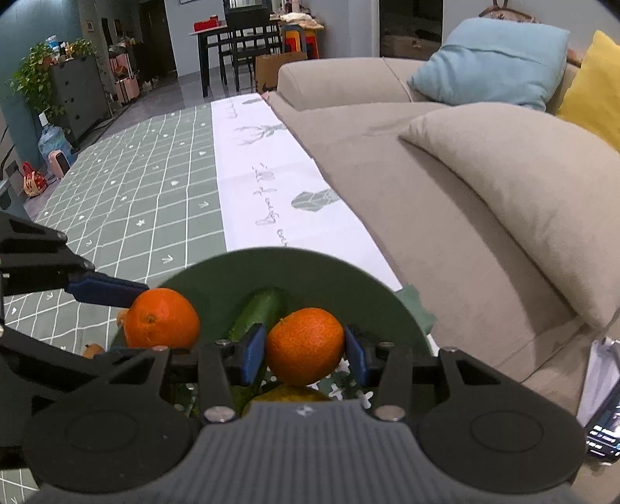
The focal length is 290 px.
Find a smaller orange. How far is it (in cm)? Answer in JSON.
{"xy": [305, 345], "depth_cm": 12.8}
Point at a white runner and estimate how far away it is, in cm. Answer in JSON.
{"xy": [252, 186], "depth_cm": 40.6}
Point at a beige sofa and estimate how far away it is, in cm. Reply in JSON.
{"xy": [426, 202], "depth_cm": 35.4}
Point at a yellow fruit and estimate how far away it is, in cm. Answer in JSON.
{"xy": [287, 394], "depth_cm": 14.6}
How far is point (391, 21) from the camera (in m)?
2.830
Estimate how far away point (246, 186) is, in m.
0.406
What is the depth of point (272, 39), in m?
2.310
